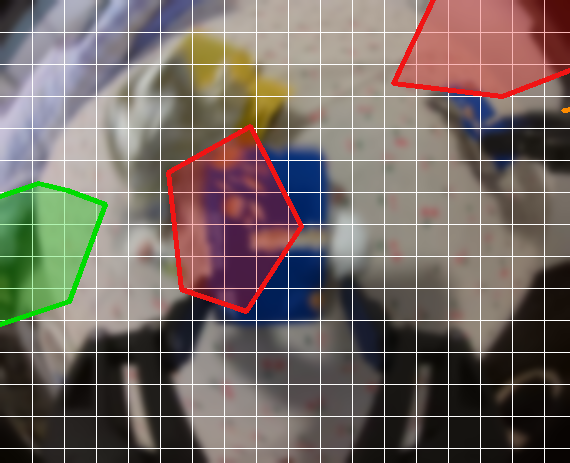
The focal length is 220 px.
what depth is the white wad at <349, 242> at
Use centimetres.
11.7
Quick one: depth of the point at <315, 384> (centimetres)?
11.9
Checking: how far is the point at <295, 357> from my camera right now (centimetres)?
12.5
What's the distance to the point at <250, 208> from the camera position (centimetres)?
10.6
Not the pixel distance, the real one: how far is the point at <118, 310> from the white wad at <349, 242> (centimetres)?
19.0
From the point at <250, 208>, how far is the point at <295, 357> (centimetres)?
10.1
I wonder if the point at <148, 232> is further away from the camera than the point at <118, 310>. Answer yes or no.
No
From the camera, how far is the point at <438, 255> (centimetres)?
12.8
